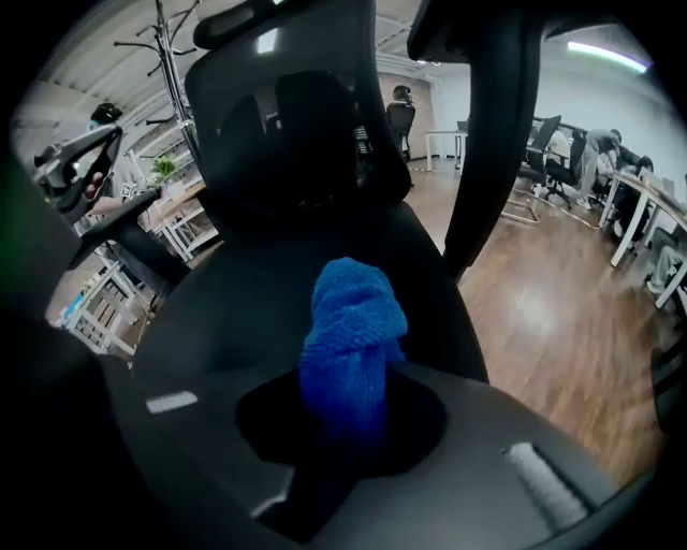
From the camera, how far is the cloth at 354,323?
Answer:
0.073 m.
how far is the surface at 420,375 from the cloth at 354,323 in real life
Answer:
0.039 m.
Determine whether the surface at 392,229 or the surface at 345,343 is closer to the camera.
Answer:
The surface at 345,343.
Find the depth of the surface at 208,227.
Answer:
2.267 m.
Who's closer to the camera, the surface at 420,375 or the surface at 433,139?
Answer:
The surface at 420,375.
